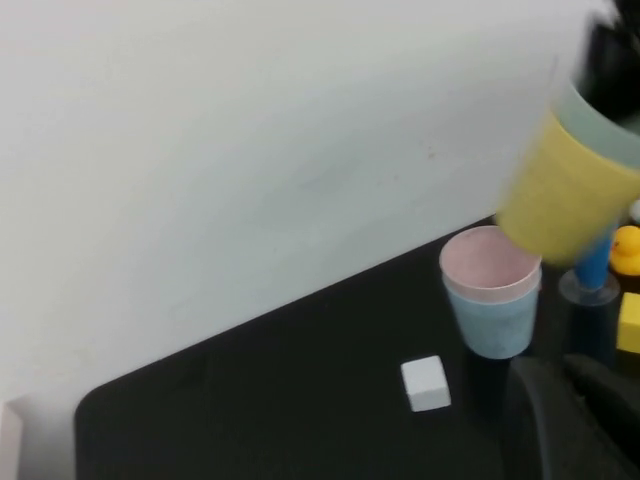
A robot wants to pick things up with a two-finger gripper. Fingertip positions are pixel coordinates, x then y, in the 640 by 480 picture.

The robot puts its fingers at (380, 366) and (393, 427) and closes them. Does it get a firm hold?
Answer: No

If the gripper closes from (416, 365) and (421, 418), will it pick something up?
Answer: Yes

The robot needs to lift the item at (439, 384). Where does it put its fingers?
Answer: [[415, 358], [444, 424]]

